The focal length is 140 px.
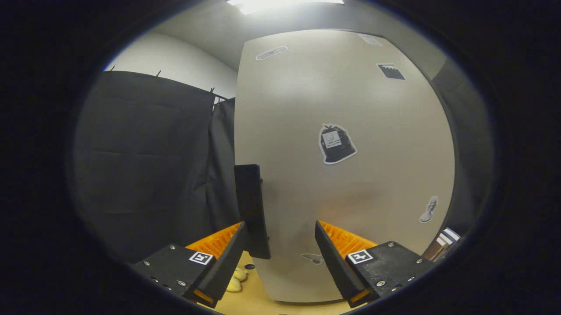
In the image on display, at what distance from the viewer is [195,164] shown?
32.54 inches

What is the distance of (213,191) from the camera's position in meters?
0.86

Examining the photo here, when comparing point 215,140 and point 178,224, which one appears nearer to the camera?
point 178,224

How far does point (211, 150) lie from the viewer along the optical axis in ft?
3.04

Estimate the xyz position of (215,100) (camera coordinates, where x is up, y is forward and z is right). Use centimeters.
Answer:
(61.8, 102.9, -58.9)

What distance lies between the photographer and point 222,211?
0.84 meters

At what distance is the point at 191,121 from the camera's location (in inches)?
31.95

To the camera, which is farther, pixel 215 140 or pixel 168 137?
pixel 215 140

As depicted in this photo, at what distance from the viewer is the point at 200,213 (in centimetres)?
78.3

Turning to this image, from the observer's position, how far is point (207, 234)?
77.0 cm

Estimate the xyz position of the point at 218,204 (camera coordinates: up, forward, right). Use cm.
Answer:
(-31.7, 84.5, -43.5)

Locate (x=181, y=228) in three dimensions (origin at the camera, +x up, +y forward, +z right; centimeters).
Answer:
(-46.4, 63.1, -64.0)

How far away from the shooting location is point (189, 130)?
2.623ft

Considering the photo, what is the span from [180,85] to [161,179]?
0.78m

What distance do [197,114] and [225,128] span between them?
255 millimetres

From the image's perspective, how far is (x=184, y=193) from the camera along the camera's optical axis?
721mm

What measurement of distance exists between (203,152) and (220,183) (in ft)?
0.91

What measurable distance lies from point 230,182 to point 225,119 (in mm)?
517

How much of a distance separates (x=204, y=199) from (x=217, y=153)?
367mm

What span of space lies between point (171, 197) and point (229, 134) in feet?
2.02
